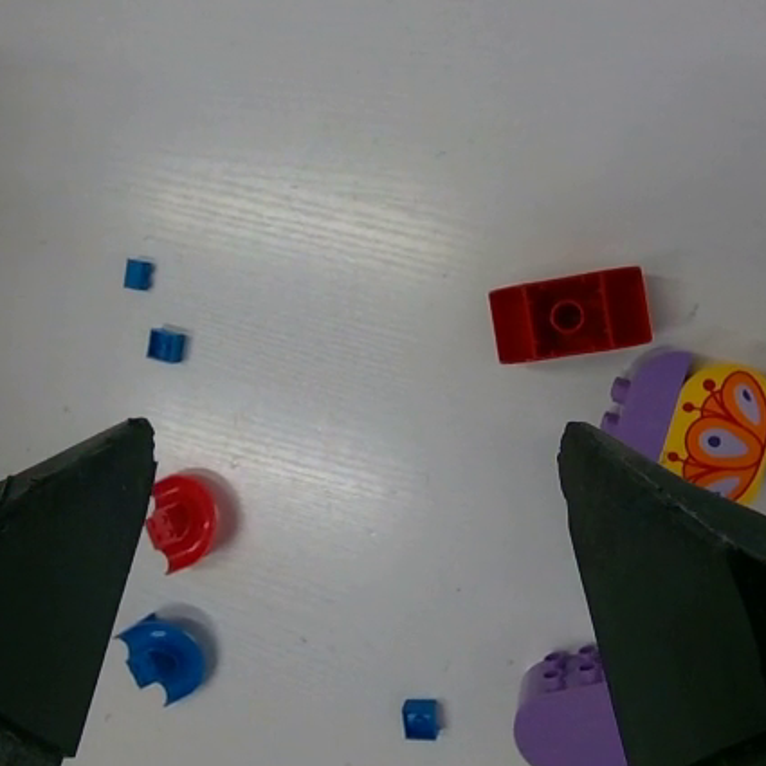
If you stood in front of the camera looking at it, would the yellow block at x=727, y=420 be on your left?

yes

Turned upside down by a half turn, would the image show the red rounded lego at x=181, y=523 in its left half?

no

If this photo were mirrored left-to-right, would the yellow block at x=727, y=420 appear on the right or left of the red block at x=593, y=312?

left

In image coordinates where x increases rightward, what sign, negative or positive, does the horizontal displacement from the red block at x=593, y=312 to the red rounded lego at x=181, y=523 have?

negative

